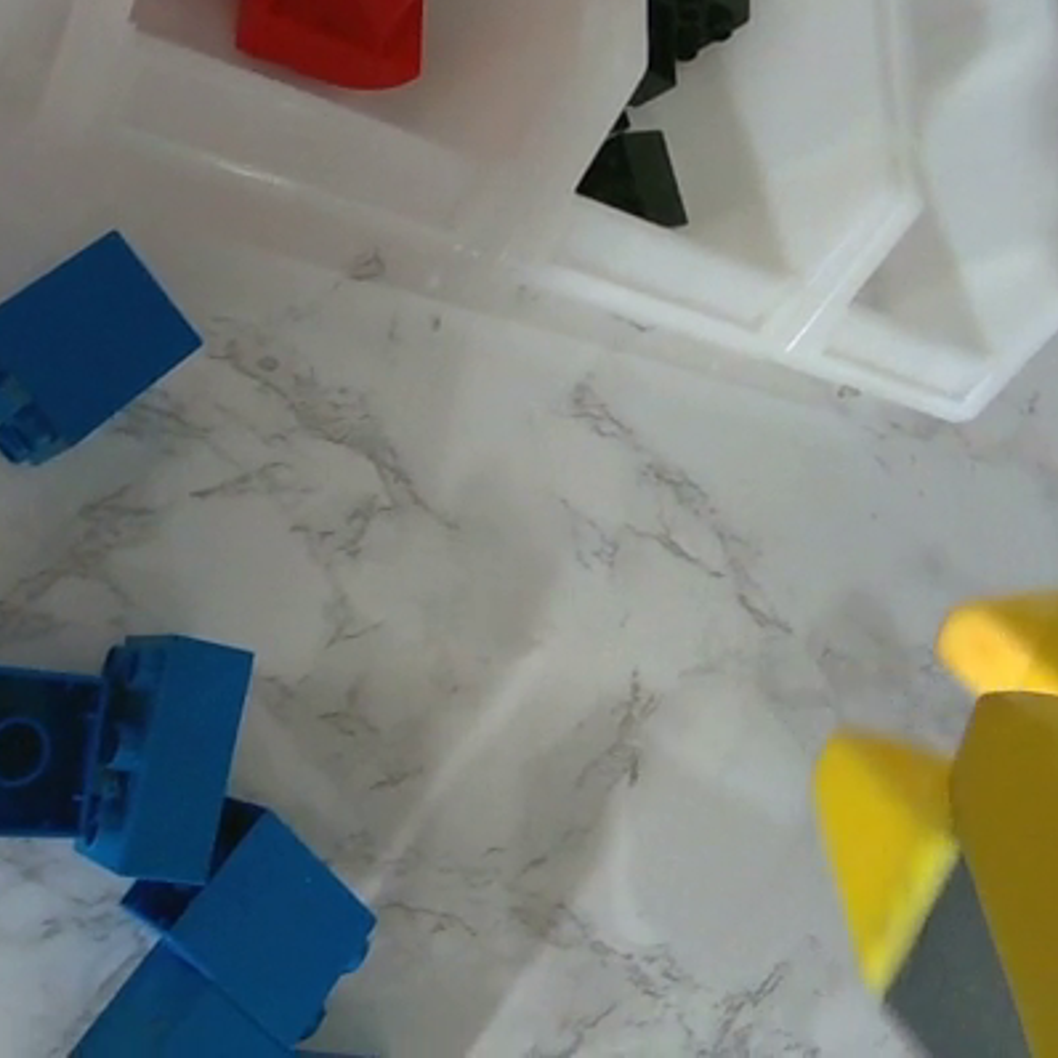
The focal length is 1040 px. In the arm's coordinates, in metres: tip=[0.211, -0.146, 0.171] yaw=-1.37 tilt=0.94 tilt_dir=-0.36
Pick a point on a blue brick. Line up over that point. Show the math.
Blue brick: at (6, 745)
Where the gripper would land: (22, 693)
Error right in the image ≈ -0.002 m
Error up in the image ≈ -0.010 m
Image right, in the arm's axes = (cos(yaw), sin(yaw)) = (cos(-1.37), sin(-1.37)) = (0.199, -0.980)
Image up, in the arm's axes = (-sin(yaw), cos(yaw)) = (0.980, 0.199)
Move = error right · image right + error up · image up = -0.002 · (0.199, -0.980) + (-0.010) · (0.980, 0.199) = (-0.010, 0.000) m
Goal = tip + move = (0.211, -0.146) + (-0.010, 0.000) = (0.201, -0.146) m
Distance to move = √((-0.010)² + 0.000²) = 0.010 m
Already lined up (within 0.02 m)? 0.010 < 0.02, so yes
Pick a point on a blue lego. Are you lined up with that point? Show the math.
Blue lego: at (94, 333)
Where the gripper would land: (22, 693)
Error right in the image ≈ 0.005 m
Error up in the image ≈ 0.075 m
Image right, in the arm's axes = (cos(yaw), sin(yaw)) = (cos(-1.37), sin(-1.37)) = (0.199, -0.980)
Image up, in the arm's axes = (-sin(yaw), cos(yaw)) = (0.980, 0.199)
Move = error right · image right + error up · image up = 0.005 · (0.199, -0.980) + 0.075 · (0.980, 0.199) = (0.074, 0.010) m
Goal = tip + move = (0.211, -0.146) + (0.074, 0.010) = (0.285, -0.136) m
Distance to move = √(0.074² + 0.010²) = 0.075 m
Lined up (within 0.02 m)? 0.075 ≥ 0.02, so no
